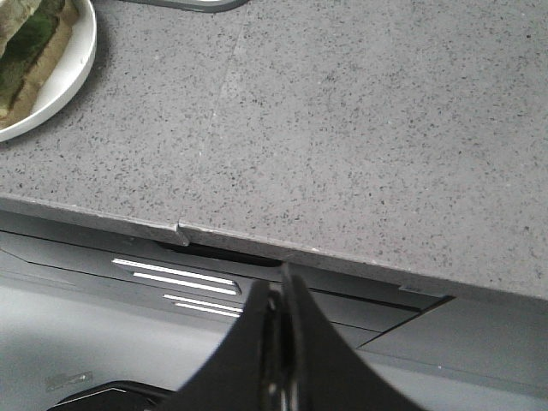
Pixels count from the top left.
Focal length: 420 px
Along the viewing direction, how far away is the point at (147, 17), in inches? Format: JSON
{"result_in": 14.7}
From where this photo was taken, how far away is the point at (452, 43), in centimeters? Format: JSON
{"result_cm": 34.8}
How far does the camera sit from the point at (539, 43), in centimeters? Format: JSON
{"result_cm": 34.4}
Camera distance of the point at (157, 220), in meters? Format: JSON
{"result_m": 0.294}
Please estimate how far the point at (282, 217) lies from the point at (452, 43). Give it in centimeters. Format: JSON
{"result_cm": 20.6}
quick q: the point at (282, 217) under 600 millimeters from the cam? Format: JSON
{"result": true}
